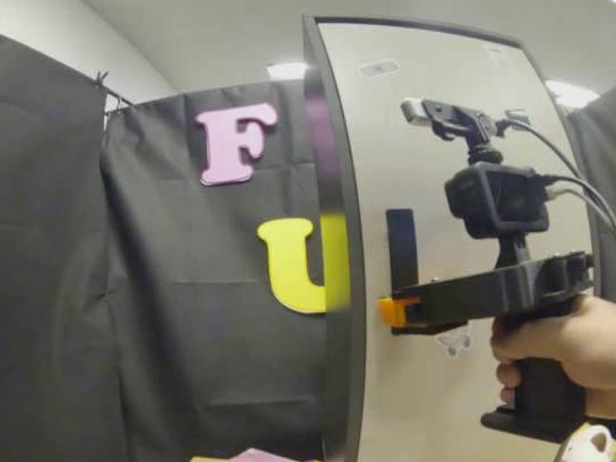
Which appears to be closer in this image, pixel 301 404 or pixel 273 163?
pixel 301 404

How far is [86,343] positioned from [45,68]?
1.293 meters

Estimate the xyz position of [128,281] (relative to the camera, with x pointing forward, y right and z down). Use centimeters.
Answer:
(123.3, -67.2, 20.8)

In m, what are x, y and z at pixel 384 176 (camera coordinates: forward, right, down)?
(0.501, 0.110, -0.088)

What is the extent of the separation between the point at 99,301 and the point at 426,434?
1.180 m

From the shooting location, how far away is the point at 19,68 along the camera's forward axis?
3.077ft

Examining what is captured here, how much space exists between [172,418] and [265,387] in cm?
39.4

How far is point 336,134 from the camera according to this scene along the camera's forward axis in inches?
20.14

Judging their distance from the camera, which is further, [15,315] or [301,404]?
[301,404]

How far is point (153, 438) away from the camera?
1.102 meters

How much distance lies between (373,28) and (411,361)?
60.3cm

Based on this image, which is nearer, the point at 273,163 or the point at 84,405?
the point at 84,405

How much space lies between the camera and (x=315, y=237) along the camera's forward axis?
131.3cm

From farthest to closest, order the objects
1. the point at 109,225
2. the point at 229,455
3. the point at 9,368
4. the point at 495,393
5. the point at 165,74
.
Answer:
the point at 165,74 > the point at 109,225 > the point at 229,455 > the point at 9,368 > the point at 495,393

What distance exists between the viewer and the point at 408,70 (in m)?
0.533

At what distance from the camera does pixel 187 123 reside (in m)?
1.498

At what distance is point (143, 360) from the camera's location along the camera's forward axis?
1168 mm

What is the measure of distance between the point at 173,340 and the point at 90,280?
1.328 ft

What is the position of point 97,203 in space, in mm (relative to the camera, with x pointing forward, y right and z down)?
(1270, -821, -151)

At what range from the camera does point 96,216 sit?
1.248 meters

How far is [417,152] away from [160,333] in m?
1.130

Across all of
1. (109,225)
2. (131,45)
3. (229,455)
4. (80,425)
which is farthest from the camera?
(131,45)

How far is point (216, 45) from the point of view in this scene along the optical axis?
2.666 metres
